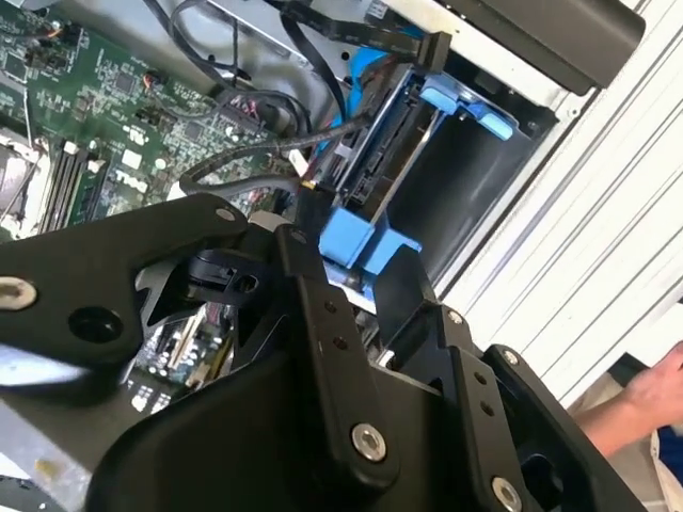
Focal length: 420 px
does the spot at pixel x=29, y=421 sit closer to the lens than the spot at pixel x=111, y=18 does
Yes

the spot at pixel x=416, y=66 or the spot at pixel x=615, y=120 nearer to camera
The spot at pixel x=416, y=66

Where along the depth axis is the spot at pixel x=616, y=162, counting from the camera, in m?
0.351 meters

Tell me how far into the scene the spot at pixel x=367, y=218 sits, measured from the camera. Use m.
0.213 meters

